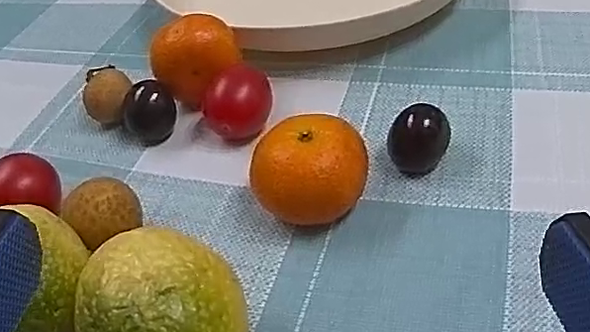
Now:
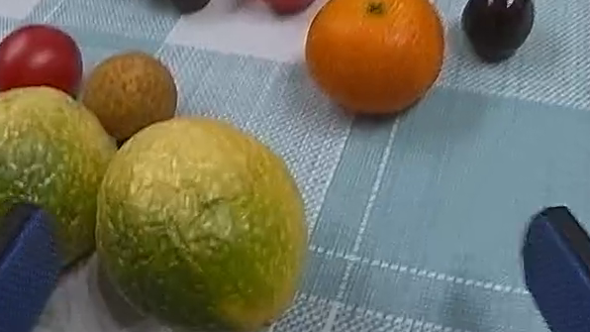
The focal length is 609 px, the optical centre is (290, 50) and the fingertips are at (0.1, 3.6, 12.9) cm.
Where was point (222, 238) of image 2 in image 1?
[174, 318]
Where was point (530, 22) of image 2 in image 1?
[446, 139]
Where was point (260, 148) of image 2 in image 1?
[209, 252]
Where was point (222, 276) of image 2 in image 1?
out of view
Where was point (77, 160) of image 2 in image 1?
[59, 263]
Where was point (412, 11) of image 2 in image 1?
[336, 137]
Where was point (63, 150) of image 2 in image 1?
[47, 254]
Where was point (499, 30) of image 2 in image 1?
[418, 148]
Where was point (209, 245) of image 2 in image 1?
[164, 323]
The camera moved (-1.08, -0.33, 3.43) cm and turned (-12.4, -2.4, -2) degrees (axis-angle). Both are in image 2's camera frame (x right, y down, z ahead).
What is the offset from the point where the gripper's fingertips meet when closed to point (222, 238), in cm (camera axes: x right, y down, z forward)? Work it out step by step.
In image 1: (174, 318)
Lens distortion: too large to triangulate
Depth by eye ≈ 11.6 cm
Right of the camera ≈ -1.4 cm
Down from the camera ≈ 3.7 cm
Offset = (right, down, depth) − fingertips = (-1.4, 3.7, 11.6) − (0.1, 3.6, 12.9) = (-1.5, 0.1, -1.3) cm
Between the fingers? yes
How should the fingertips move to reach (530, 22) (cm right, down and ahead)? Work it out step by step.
In image 1: (446, 139)
Lens distortion: too large to triangulate
Depth by eye ≈ 19.0 cm
Right of the camera ≈ 7.9 cm
Down from the camera ≈ -0.9 cm
Offset = (right, down, depth) − fingertips = (7.9, -0.9, 19.0) − (0.1, 3.6, 12.9) = (7.8, -4.5, 6.1) cm
Between the fingers? no
